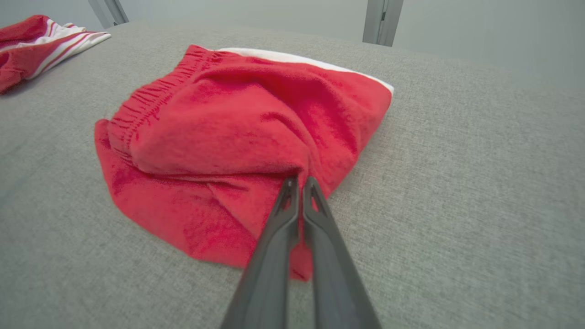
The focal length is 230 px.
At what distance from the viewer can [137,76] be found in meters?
0.252

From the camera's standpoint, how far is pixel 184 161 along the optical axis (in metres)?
0.105

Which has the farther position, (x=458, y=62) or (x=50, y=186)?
(x=458, y=62)

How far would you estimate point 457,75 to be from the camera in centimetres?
22.3

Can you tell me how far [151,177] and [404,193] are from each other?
0.145 metres

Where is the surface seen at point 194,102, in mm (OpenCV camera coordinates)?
(-47, -29, 108)

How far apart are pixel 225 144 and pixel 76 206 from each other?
0.132 m

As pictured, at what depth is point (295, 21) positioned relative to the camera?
60.4cm

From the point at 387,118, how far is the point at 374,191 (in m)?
0.071

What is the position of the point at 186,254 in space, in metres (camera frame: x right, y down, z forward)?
(-0.057, 0.049, 0.121)

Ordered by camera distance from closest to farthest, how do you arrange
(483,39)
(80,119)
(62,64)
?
(80,119), (62,64), (483,39)

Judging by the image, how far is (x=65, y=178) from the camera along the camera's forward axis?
0.164 meters

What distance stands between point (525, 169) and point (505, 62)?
0.486 metres

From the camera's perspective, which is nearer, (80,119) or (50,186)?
(50,186)

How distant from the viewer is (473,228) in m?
0.117

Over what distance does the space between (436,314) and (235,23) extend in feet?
2.651

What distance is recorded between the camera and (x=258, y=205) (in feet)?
0.340

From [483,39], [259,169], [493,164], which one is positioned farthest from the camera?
[483,39]

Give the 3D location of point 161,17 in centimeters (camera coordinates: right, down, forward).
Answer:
(-47.8, -53.1, 80.1)

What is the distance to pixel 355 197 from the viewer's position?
0.133 m

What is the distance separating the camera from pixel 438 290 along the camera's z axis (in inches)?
3.97

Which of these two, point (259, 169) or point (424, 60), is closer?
point (259, 169)

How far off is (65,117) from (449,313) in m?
0.337
